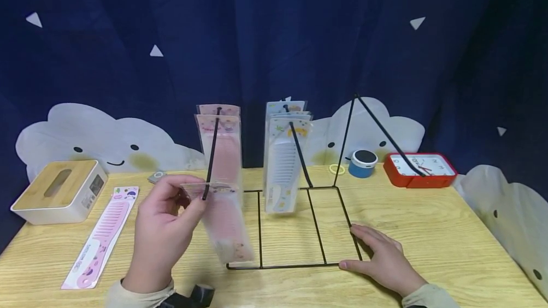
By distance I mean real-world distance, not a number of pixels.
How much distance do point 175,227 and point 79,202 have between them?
0.415m

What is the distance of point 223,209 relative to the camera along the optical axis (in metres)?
0.340

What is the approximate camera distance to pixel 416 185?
2.065 ft

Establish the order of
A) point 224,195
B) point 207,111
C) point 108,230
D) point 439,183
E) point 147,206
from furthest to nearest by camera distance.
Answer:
point 439,183
point 108,230
point 207,111
point 224,195
point 147,206

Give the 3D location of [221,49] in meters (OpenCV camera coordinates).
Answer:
(-0.092, -0.202, 0.467)

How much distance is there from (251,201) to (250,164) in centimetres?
12.6

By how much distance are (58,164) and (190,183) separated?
511 millimetres

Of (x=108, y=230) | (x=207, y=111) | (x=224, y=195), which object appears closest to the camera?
(x=224, y=195)

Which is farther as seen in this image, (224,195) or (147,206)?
(224,195)

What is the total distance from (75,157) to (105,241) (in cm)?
26.6

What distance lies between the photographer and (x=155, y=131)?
1.957ft

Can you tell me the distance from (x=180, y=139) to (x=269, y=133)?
0.310m

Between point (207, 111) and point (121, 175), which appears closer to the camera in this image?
point (207, 111)

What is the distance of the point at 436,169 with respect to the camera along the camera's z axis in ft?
2.170

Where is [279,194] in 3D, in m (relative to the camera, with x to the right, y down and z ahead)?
(0.009, 0.086, 0.497)

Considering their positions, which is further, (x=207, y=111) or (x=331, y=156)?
(x=331, y=156)

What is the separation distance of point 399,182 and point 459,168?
14.2 centimetres

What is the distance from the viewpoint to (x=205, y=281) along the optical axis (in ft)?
1.486

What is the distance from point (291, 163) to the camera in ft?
1.438

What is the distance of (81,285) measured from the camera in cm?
43.8

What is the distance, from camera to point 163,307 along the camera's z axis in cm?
27.5

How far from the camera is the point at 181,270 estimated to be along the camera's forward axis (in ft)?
1.530

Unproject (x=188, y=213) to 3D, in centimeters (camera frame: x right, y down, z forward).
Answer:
(-9.5, 7.4, 28.5)
